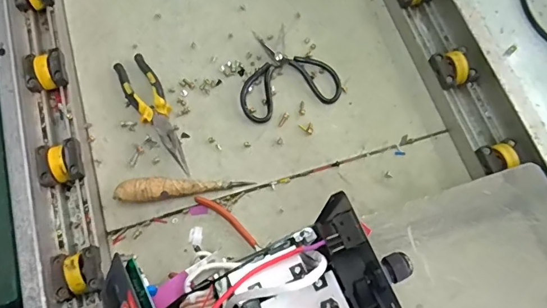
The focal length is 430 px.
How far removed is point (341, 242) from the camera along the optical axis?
34.7cm

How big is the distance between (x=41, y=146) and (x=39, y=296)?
196 millimetres

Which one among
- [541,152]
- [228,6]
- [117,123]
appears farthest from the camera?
[228,6]

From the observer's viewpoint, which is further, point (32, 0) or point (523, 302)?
point (32, 0)

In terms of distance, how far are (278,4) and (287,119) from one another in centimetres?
20.6

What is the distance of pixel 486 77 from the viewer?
601 millimetres

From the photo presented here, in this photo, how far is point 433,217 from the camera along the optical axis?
0.512 meters

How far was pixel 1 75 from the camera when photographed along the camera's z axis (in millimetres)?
551

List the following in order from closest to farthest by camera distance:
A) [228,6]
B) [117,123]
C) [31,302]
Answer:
[31,302], [117,123], [228,6]

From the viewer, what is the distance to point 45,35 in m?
0.663

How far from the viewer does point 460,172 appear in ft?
1.965

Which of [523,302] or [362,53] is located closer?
[523,302]

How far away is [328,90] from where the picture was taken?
0.644 m

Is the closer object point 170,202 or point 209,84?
point 170,202

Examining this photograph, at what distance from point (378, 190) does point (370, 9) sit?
0.999 feet

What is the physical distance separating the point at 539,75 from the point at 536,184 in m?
0.157

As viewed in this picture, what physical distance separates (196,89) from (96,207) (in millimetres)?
220

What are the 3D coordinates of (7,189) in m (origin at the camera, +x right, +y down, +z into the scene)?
(-0.319, 0.042, 0.515)

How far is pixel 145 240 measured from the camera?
574mm

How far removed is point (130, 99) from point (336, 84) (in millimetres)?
306

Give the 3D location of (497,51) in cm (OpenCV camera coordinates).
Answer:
(30.3, -13.8, 58.2)

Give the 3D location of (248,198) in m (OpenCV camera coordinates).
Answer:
(-0.034, 0.061, 0.591)

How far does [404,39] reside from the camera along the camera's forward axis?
2.167 feet
